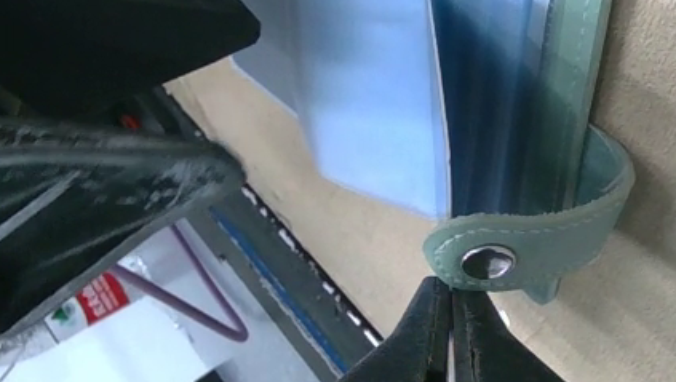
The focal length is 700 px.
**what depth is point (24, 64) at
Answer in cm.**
20

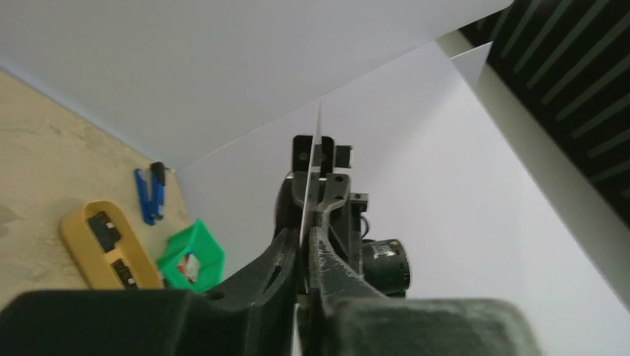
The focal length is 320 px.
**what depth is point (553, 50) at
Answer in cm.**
230

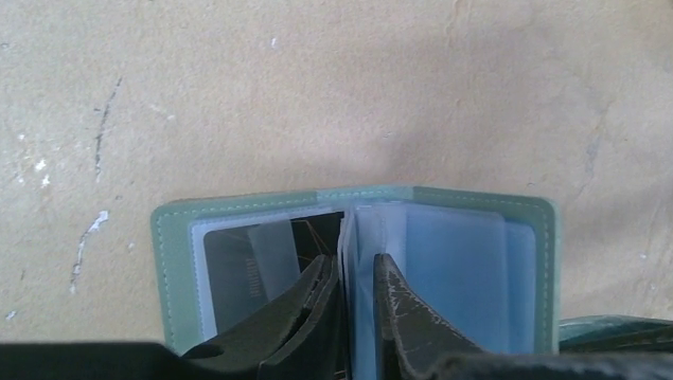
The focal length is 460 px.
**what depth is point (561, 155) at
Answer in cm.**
20

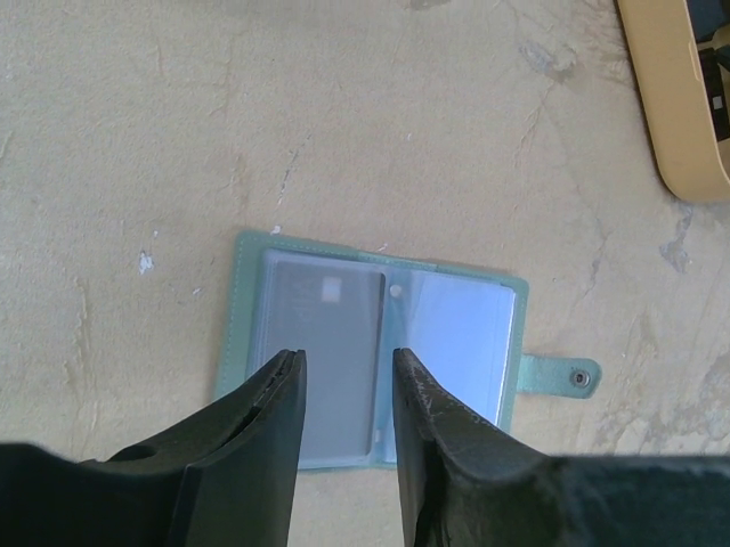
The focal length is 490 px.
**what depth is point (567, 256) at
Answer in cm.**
30

